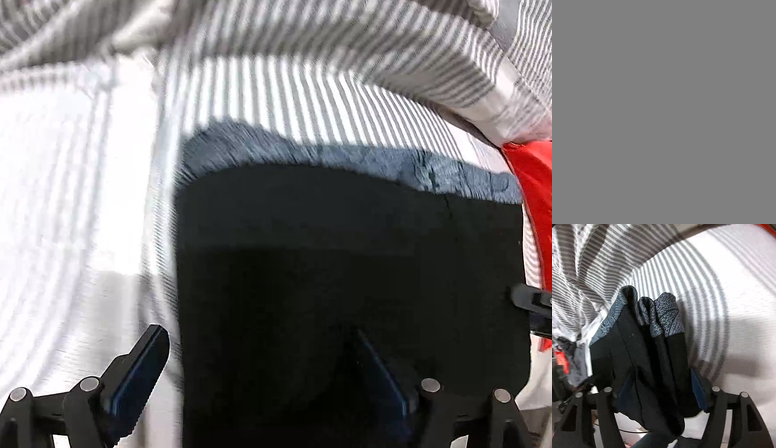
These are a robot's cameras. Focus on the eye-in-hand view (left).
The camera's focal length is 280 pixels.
Q1. distance from the spot at pixel (x=204, y=20) to the spot at pixel (x=104, y=362) (centimetres)?
A1. 27.9

Q2. The spot at pixel (x=63, y=344) nearer to the lens than the spot at pixel (x=111, y=232)?
A2. Yep.

Q3. How far apart, point to point, are the spot at pixel (x=318, y=117) and the spot at pixel (x=111, y=232) (centimetres)?
A3. 19.5

Q4. Need depth of the spot at pixel (x=318, y=117) from the camera. In centimetres, please.
A4. 23.6

Q5. Can you tell me which is farther away, the spot at pixel (x=345, y=85) or the spot at pixel (x=104, y=362)?
A5. spot at pixel (x=345, y=85)

